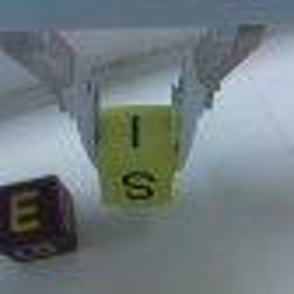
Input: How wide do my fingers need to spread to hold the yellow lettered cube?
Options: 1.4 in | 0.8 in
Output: 1.4 in
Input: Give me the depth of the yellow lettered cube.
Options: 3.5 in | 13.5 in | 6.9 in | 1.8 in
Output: 6.9 in
